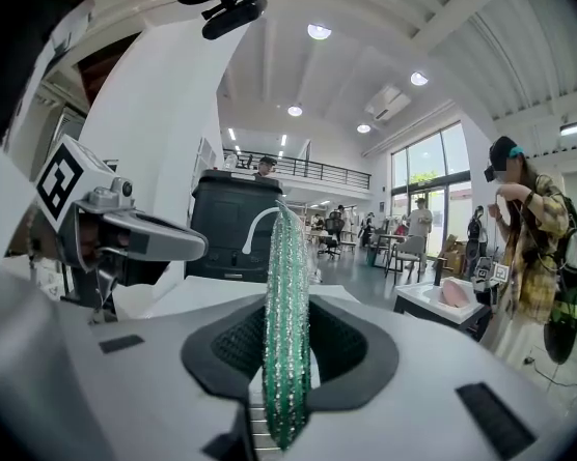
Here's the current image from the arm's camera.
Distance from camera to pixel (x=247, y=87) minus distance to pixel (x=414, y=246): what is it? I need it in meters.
1.87
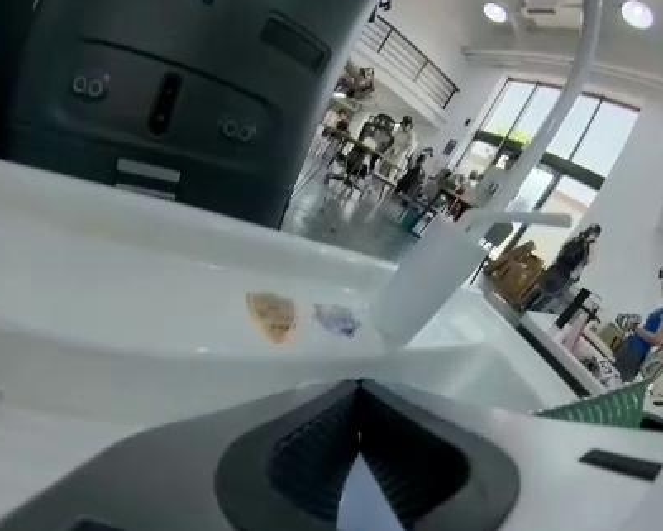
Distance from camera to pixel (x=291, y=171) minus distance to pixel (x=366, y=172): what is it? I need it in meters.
-2.88
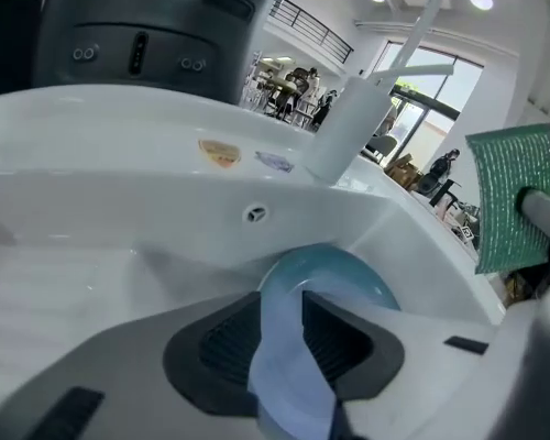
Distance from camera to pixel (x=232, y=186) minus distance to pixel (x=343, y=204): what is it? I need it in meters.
-0.08
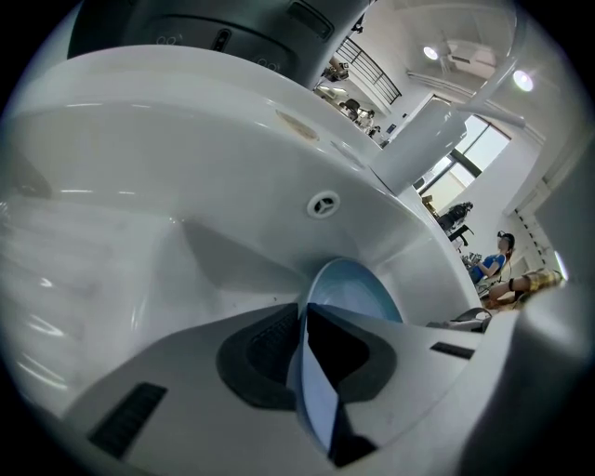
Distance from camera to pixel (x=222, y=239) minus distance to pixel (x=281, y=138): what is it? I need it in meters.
0.03
